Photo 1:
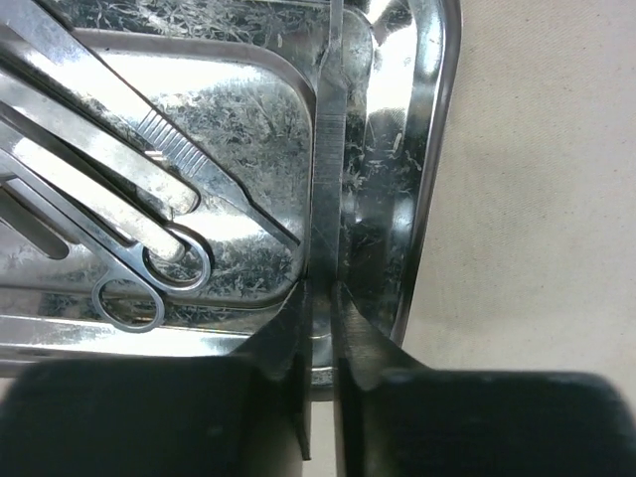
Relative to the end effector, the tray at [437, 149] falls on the right.
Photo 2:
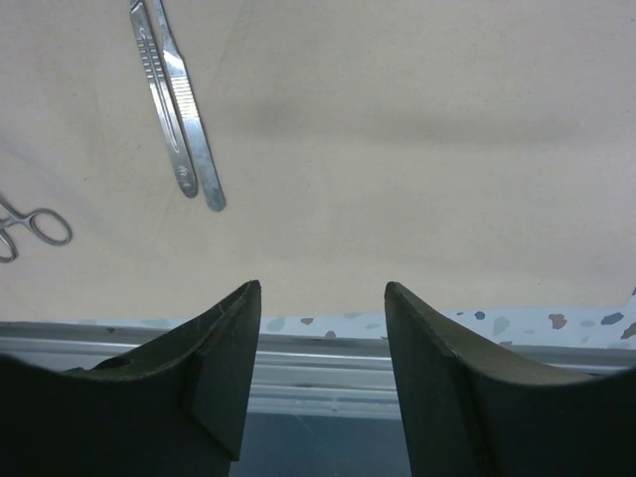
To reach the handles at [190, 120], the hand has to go left.
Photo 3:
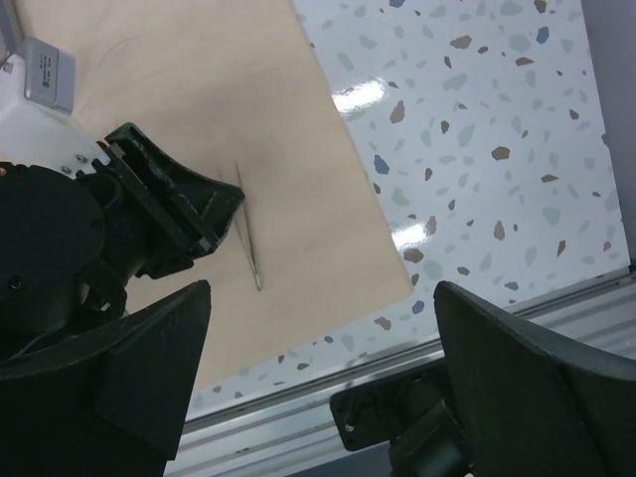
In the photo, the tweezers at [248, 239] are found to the left of the gripper.
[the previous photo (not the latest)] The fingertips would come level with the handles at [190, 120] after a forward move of 11.1 centimetres.
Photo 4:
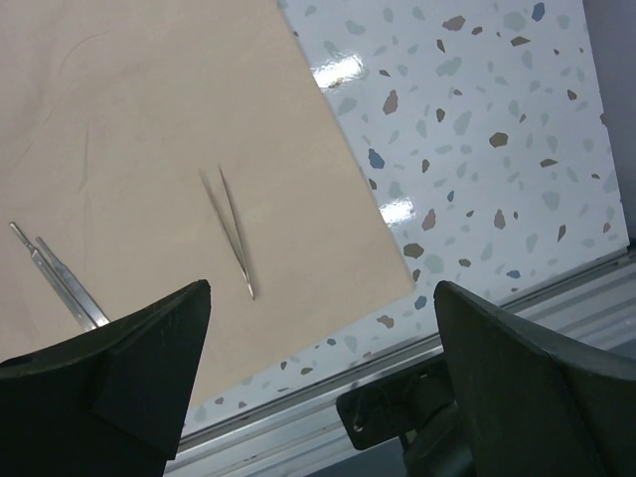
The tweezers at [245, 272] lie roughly 24.4 centimetres from the fingertips.
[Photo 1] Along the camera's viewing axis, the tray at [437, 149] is 12.7 centimetres out.
